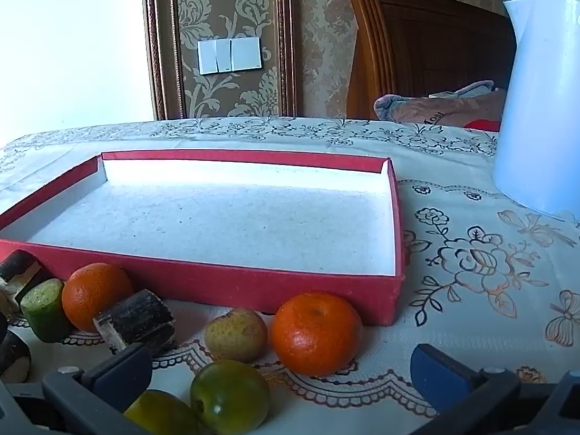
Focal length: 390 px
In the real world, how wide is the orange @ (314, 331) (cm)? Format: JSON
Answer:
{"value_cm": 4.4}
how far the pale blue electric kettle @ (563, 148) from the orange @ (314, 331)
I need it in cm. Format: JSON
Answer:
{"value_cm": 31.7}
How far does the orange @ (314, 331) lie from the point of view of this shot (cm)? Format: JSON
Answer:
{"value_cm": 17.5}
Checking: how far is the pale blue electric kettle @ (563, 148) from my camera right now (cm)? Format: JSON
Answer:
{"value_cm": 30.0}
